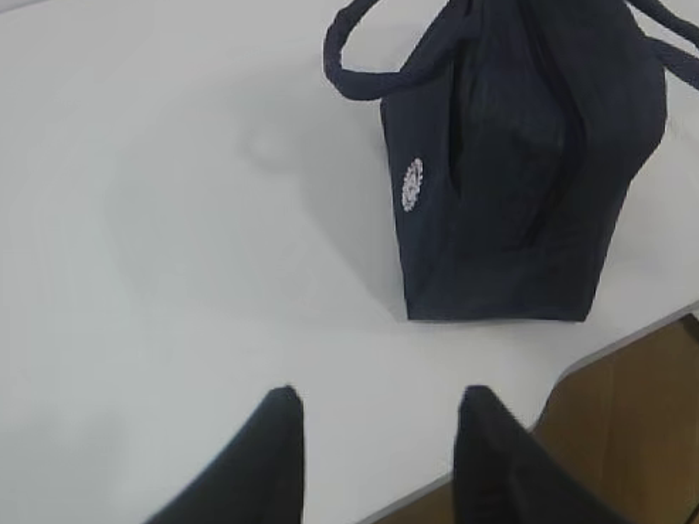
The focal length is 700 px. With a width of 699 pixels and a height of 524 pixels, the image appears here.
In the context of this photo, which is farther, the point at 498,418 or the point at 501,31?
the point at 501,31

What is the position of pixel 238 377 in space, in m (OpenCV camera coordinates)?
(-0.071, 0.074, 0.452)

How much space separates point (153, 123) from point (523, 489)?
0.55 metres

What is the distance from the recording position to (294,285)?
0.49 meters

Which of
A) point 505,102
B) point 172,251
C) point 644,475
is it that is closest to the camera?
point 505,102

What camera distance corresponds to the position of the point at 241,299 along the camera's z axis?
485 millimetres

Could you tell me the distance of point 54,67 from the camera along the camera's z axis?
24.47 inches

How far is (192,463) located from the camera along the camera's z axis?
0.42 meters

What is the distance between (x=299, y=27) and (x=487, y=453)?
2.013 ft

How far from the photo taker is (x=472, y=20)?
35.3 cm

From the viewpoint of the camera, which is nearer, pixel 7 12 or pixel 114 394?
pixel 114 394

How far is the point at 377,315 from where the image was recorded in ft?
1.56

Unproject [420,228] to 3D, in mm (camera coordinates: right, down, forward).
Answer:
(44, -21, 430)

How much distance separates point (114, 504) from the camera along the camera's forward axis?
1.335ft

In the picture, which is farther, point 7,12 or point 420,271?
point 7,12

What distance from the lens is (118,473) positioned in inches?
16.42

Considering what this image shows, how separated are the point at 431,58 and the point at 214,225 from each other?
0.22 m

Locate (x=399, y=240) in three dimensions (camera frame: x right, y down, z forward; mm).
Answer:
(34, -15, 478)

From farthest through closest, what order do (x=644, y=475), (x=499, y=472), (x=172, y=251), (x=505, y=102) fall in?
(x=644, y=475) → (x=172, y=251) → (x=505, y=102) → (x=499, y=472)

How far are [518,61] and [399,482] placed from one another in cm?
24.6

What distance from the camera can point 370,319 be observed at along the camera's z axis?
475 millimetres

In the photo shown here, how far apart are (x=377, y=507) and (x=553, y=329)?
167mm

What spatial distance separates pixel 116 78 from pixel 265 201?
0.20 m
